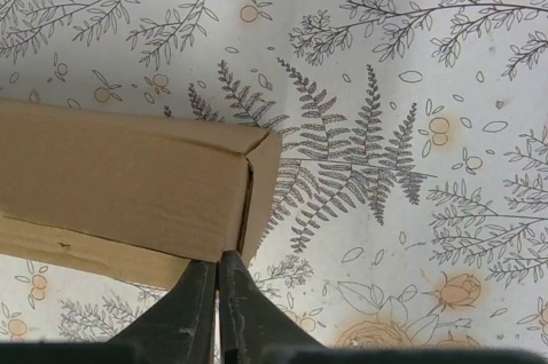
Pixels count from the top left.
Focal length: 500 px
### The box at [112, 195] sits on which side of the fingers, left or right?
Left, judging by the image.

